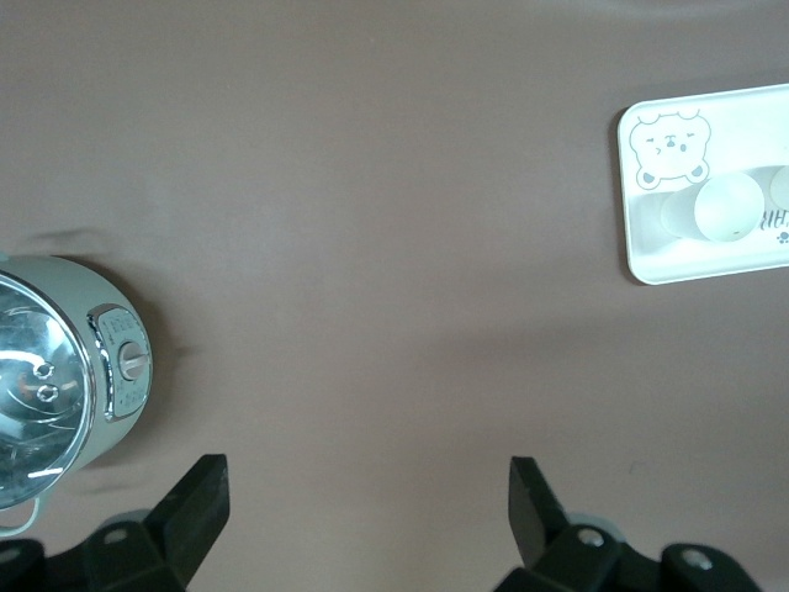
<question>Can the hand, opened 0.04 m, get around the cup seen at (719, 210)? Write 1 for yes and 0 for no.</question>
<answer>0</answer>
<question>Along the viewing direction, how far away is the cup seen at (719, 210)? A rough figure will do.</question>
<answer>~0.51 m</answer>
